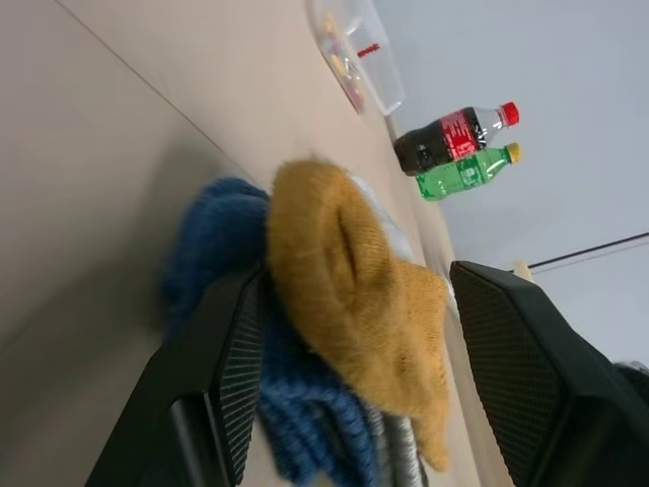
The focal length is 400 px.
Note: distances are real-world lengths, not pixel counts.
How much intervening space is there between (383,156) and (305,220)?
394mm

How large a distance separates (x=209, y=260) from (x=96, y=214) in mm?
28

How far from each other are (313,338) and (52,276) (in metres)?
0.057

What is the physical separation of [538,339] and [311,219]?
2.04 inches

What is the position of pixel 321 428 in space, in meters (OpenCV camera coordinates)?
(-0.001, 0.056, 0.122)

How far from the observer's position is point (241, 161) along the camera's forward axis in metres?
0.167

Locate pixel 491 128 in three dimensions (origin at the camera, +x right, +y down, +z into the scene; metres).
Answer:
(0.215, -0.154, 0.512)

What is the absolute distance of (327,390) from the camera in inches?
4.08

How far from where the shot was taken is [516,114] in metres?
0.505

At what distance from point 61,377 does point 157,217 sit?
0.047 metres

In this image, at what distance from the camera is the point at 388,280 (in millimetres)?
111

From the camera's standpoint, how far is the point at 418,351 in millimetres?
125

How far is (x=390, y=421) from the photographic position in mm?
125

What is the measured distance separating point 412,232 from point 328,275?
390 millimetres

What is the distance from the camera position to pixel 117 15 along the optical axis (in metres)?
0.127

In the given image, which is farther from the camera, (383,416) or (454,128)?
(454,128)

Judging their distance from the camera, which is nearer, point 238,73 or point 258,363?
point 258,363

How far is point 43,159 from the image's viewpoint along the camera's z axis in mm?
88

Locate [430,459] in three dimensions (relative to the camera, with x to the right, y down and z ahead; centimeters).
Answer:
(4.1, 8.3, 15.5)

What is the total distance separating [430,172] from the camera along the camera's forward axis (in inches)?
25.25

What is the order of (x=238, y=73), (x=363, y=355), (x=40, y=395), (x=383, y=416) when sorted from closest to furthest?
(x=40, y=395)
(x=363, y=355)
(x=383, y=416)
(x=238, y=73)

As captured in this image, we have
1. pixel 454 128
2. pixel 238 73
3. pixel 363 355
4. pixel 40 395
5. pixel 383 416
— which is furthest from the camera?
pixel 454 128

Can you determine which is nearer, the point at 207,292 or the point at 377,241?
the point at 207,292
